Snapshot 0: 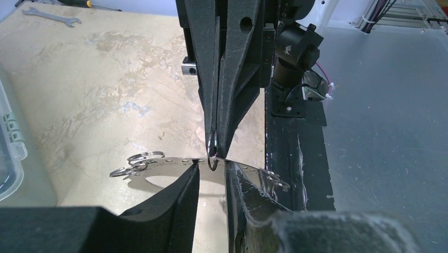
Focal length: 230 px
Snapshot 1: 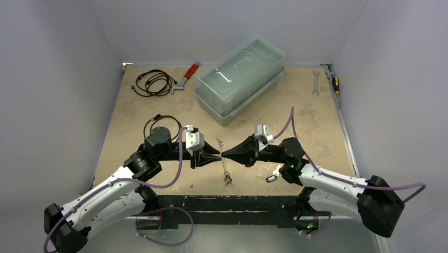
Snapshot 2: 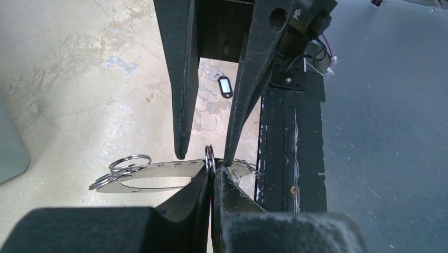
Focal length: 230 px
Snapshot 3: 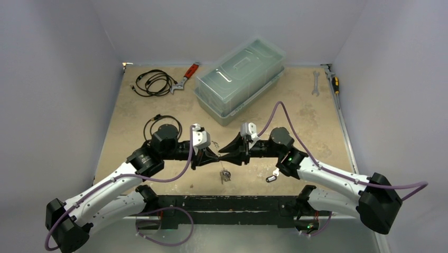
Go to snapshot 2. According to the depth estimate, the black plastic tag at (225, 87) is 42.1 centimetres from the camera.
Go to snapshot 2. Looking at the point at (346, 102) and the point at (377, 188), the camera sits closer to the point at (377, 188).
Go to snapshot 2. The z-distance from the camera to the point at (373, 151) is 40.4 centimetres.
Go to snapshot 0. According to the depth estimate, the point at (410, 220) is 35.7 centimetres from the camera.
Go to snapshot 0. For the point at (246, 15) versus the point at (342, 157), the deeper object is the point at (342, 157).
